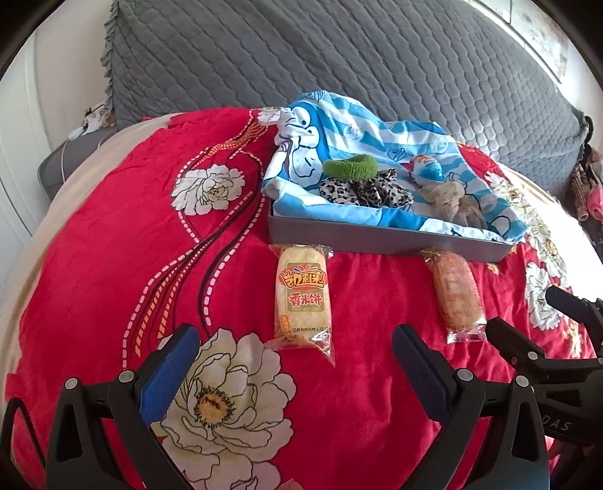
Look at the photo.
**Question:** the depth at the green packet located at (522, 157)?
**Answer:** not found

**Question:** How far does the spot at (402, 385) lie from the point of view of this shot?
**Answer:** 6 inches

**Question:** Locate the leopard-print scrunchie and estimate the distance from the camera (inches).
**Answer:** (362, 190), 10 inches

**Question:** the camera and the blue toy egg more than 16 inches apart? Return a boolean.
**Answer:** false

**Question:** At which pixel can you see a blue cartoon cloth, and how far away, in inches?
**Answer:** (338, 120), 12 inches

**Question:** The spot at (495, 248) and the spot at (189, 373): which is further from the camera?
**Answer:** the spot at (495, 248)

